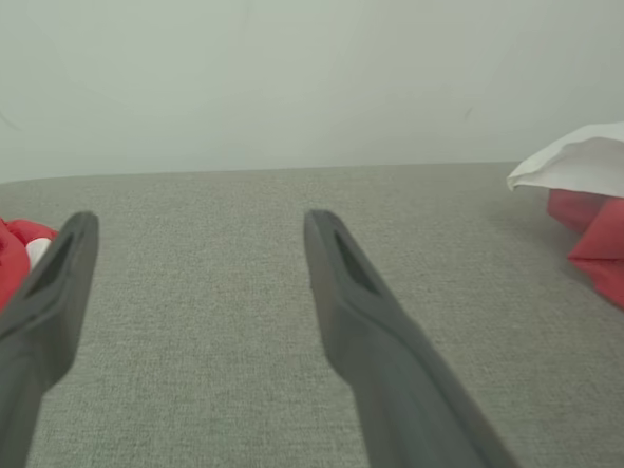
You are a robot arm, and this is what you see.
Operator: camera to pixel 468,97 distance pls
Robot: Approx. 66.5 centimeters.
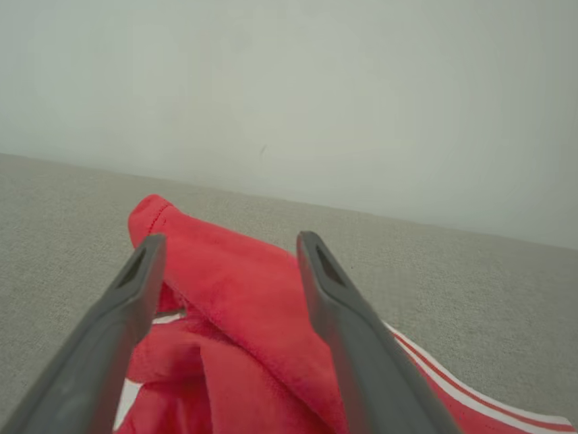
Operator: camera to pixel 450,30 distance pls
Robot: Approx. 43.5 centimeters.
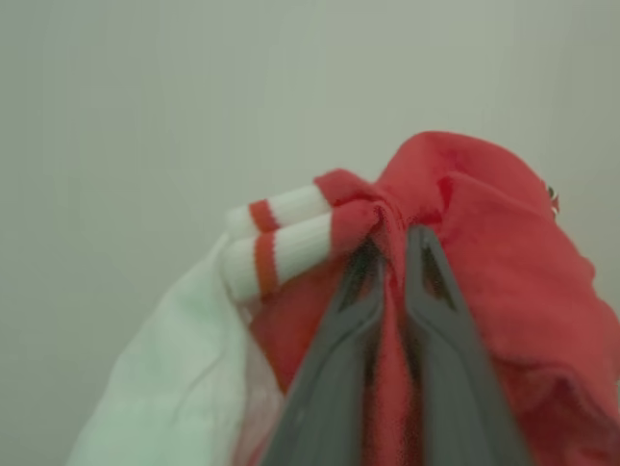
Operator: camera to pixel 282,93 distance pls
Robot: Approx. 43.4 centimeters.
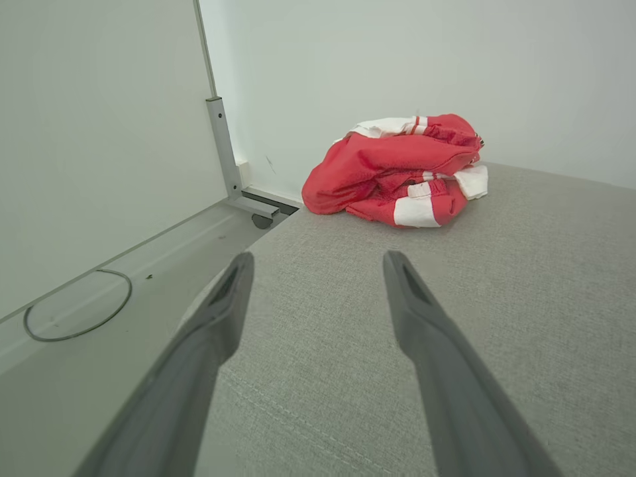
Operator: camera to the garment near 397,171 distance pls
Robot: Approx. 35.7 centimeters.
